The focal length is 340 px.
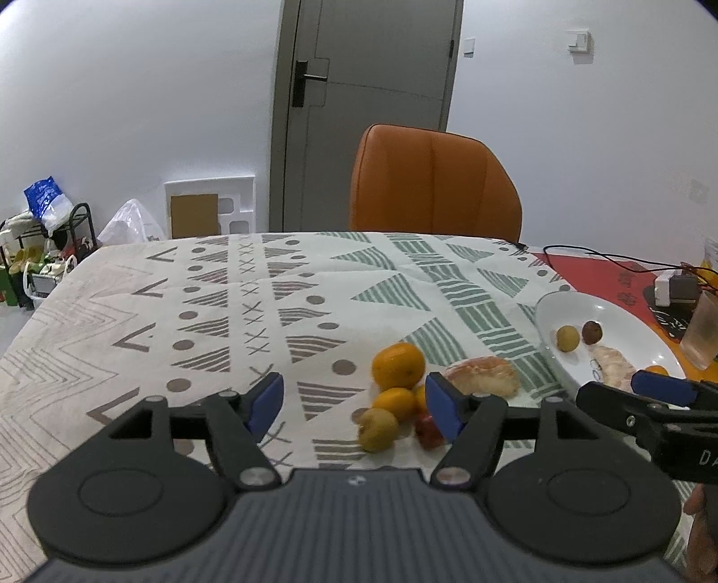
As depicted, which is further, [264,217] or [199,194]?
[264,217]

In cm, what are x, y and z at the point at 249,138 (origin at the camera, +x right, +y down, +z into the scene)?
(-49.6, -74.8, 137.1)

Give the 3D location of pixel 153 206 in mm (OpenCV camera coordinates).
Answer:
(-1010, -462, 1398)

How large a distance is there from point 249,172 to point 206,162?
0.219 metres

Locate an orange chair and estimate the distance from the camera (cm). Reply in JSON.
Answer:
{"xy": [433, 179], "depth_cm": 75.0}

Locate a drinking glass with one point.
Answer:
(702, 332)

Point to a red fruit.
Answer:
(428,432)

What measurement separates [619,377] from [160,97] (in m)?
1.767

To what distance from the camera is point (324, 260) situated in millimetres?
390

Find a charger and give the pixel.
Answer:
(673, 289)

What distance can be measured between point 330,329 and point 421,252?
0.220 meters

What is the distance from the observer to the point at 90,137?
1.097m

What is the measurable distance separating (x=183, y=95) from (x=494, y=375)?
1625mm

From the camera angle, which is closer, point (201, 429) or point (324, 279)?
point (201, 429)

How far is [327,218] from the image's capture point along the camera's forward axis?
1.680 m

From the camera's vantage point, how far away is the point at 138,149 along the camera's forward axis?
4.028ft

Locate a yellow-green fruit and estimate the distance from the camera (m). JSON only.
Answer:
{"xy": [378, 430], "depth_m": 0.188}

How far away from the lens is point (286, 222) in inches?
64.44

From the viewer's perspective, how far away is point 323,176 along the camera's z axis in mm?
1558

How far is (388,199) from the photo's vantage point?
0.662m

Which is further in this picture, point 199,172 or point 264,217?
point 264,217

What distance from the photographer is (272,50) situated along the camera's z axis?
3.810 ft
